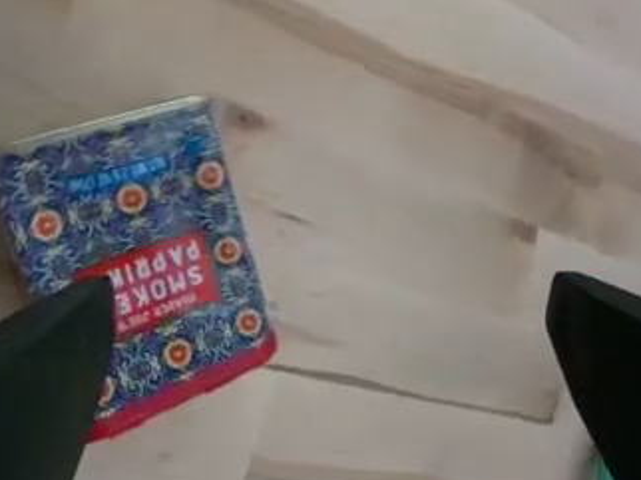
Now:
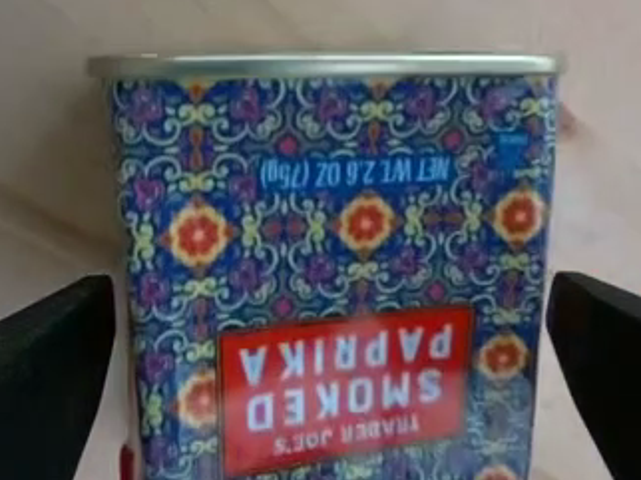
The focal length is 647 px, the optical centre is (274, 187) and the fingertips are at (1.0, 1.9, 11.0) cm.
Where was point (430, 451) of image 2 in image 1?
[206, 310]
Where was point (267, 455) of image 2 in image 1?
[116, 332]
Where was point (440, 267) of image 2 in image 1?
[179, 211]
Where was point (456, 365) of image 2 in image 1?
[206, 260]
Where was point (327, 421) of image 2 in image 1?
[144, 306]
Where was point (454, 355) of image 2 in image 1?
[202, 255]
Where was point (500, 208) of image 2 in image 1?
[199, 173]
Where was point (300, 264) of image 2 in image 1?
[104, 228]
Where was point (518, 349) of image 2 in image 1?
[234, 244]
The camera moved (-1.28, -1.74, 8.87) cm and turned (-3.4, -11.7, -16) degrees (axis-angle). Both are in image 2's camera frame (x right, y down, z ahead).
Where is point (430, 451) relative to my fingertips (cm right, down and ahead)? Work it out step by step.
In image 1: (206, 310)
Lens distortion: small
Without the rotation = (206, 310) rotated by (3.4, 11.7, 16) degrees = (311, 266)
Disparity in y = 266 - 451 = -185 px
Pixels from centre = 266 - 187 = 79 px
Depth = (focal length × move down - pixels from centre × move ahead) / disparity = (647 × (-1.74) - 79 × 8.87) / (-185) = (-1125.78 - 700.73) / (-185) = -1826.51 / (-185) = 9.9 cm
Right of the camera = (x - centre x) × depth / focal length = (430 - 274) × 9.9 / 647 = 2.4 cm
Down from the camera = (y - centre y) × depth / focal length = (451 - 187) × 9.9 / 647 = 4.0 cm
Offset = (right, down, depth) - fingertips = (2.4, 4.0, 9.9) - (1.0, 1.9, 11.0) = (1.4, 2.1, -1.1) cm
Would the fingertips close on that exact spot? maybe
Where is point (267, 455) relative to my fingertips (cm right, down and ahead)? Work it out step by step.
In image 1: (116, 332)
Lens distortion: small
Without the rotation = (116, 332) rotated by (3.4, 11.7, 16) degrees = (224, 259)
Disparity in y = 259 - 455 = -196 px
Pixels from centre = 259 - 187 = 72 px
Depth = (focal length × move down - pixels from centre × move ahead) / disparity = (647 × (-1.74) - 72 × 8.87) / (-196) = (-1125.78 - 638.64) / (-196) = -1764.42 / (-196) = 9.0 cm
Right of the camera = (x - centre x) × depth / focal length = (267 - 274) × 9.0 / 647 = -0.1 cm
Down from the camera = (y - centre y) × depth / focal length = (455 - 187) × 9.0 / 647 = 3.7 cm
Offset = (right, down, depth) - fingertips = (-0.1, 3.7, 9.0) - (1.0, 1.9, 11.0) = (-1.1, 1.8, -2.0) cm
Would the fingertips close on that exact spot? maybe
